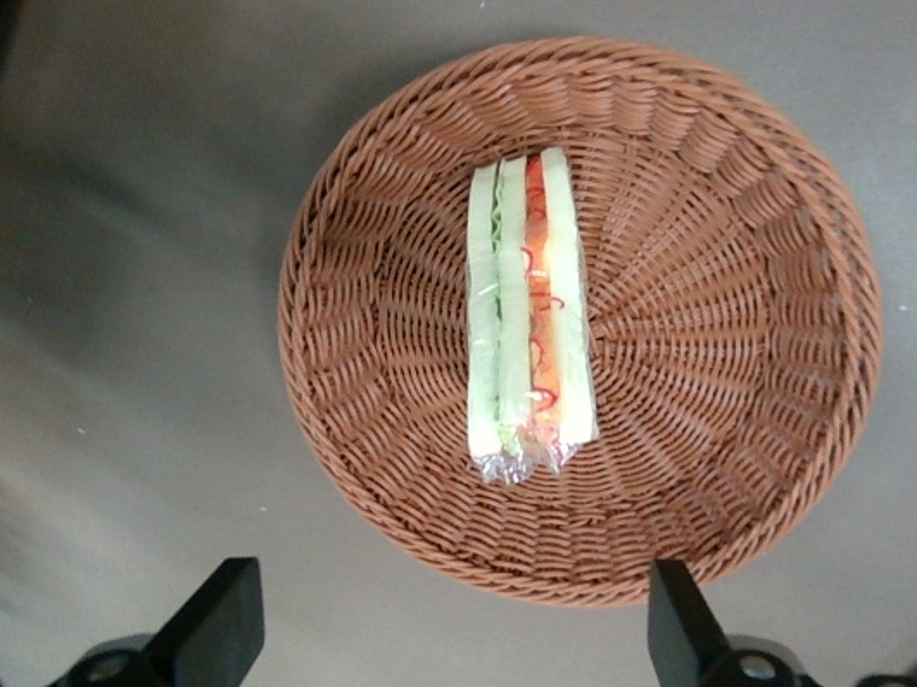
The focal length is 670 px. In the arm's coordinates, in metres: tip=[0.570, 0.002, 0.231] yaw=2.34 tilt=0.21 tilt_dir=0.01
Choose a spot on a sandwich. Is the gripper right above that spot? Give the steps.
Sandwich: at (527, 320)
Going straight down, the gripper lands at: (519, 398)
Error right in the picture ≈ 0.001 m
Error up in the picture ≈ 0.025 m
Picture right, in the arm's axes = (cos(yaw), sin(yaw)) = (cos(2.34), sin(2.34)) = (-0.696, 0.718)
Picture up, in the arm's axes = (-sin(yaw), cos(yaw)) = (-0.718, -0.696)
Move = error right * picture right + error up * picture up = 0.001 * (-0.696, 0.718) + 0.025 * (-0.718, -0.696) = (-0.019, -0.017) m
New position = tip + move = (0.570, 0.002) + (-0.019, -0.017) = (0.551, -0.015) m
Distance to move = sqrt((-0.019)^2 + (-0.017)^2) = 0.025 m
Lined up (within 0.02 m)? 0.025 >= 0.02, so no
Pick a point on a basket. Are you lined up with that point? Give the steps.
Basket: at (748, 277)
Going straight down, the gripper lands at: (519, 398)
Error right in the picture ≈ 0.106 m
Error up in the picture ≈ 0.030 m
Picture right, in the arm's axes = (cos(yaw), sin(yaw)) = (cos(2.34), sin(2.34)) = (-0.696, 0.718)
Picture up, in the arm's axes = (-sin(yaw), cos(yaw)) = (-0.718, -0.696)
Move = error right * picture right + error up * picture up = 0.106 * (-0.696, 0.718) + 0.030 * (-0.718, -0.696) = (-0.095, 0.055) m
New position = tip + move = (0.570, 0.002) + (-0.095, 0.055) = (0.475, 0.057) m
Distance to move = sqrt((-0.095)^2 + 0.055^2) = 0.110 m
Lined up (within 0.02 m)? 0.110 >= 0.02, so no
